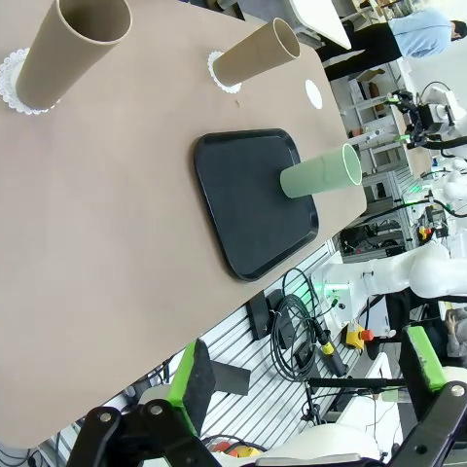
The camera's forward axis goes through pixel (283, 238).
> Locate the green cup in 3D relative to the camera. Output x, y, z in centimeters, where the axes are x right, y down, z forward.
(10.5, -13.1, 67.7)
